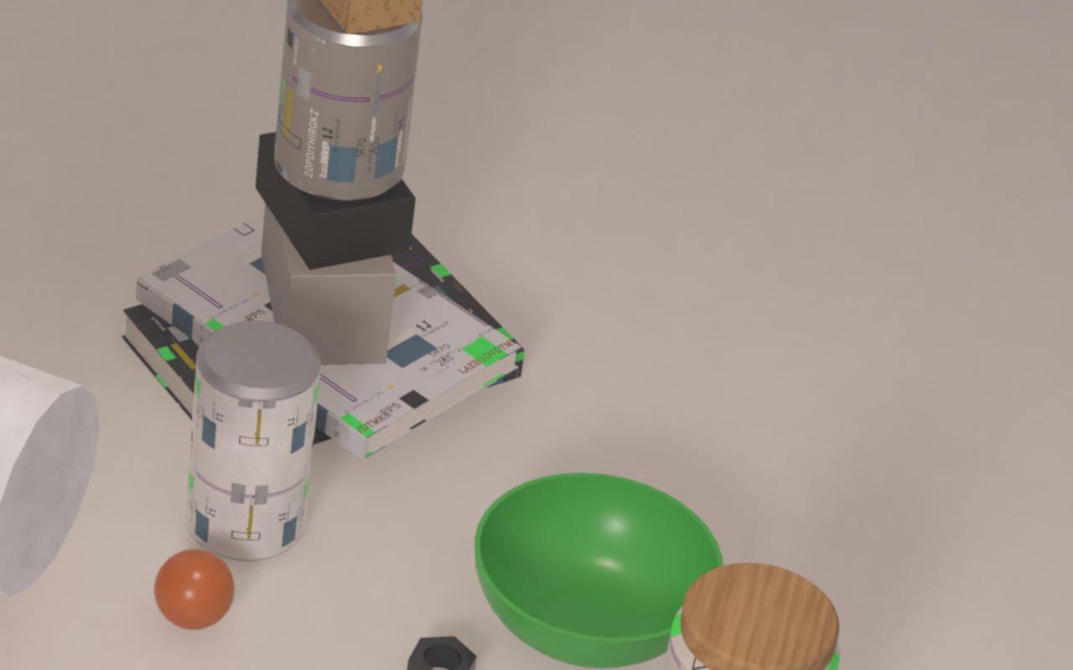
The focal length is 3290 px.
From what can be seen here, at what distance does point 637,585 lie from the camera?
1.809 metres

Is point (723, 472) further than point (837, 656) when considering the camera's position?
Yes

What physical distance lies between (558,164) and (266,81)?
20.3cm

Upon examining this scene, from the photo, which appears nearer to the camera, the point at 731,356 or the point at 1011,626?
the point at 1011,626

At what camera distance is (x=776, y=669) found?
1.579 m

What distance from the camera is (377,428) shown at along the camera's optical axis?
1.841 metres

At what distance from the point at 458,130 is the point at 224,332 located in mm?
430

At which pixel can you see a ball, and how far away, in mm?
(194,589), 1721 mm

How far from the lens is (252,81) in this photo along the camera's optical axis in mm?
2164

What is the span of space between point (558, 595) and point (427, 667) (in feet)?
0.354

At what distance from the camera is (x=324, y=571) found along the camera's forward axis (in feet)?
5.896

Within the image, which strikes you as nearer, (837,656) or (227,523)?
(837,656)

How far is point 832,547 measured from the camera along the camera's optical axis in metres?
1.863

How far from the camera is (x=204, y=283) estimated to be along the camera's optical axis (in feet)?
6.320

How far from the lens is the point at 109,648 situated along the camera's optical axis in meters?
1.730

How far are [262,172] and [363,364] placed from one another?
12.4 cm

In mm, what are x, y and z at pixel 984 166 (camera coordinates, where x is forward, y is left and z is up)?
(2188, -298, 112)

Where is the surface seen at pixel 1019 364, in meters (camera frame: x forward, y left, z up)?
(2.020, -0.297, -0.018)
